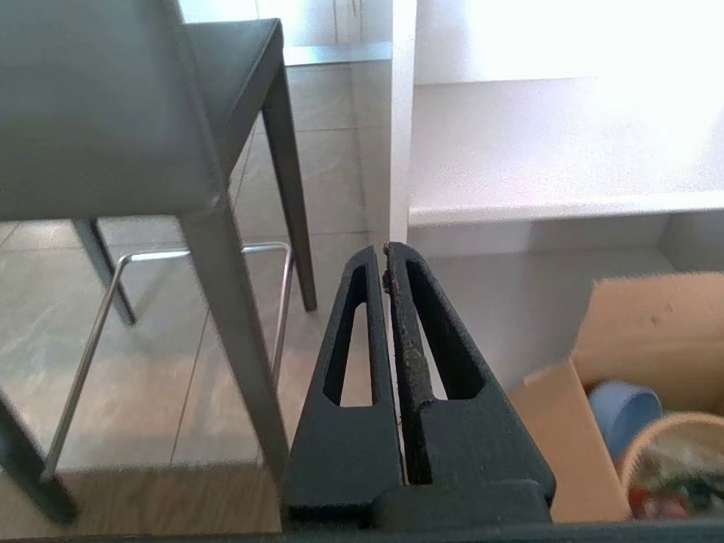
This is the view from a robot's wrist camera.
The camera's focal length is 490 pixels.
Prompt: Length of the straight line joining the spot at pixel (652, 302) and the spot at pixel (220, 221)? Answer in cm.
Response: 51.2 cm

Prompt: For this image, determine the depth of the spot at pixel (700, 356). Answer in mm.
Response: 658 mm

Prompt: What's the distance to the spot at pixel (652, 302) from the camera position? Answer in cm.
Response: 59.2 cm

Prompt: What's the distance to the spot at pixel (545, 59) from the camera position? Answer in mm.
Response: 723 mm

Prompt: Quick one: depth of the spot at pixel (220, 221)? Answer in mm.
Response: 391 mm

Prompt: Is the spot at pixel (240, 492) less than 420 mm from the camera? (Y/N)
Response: N

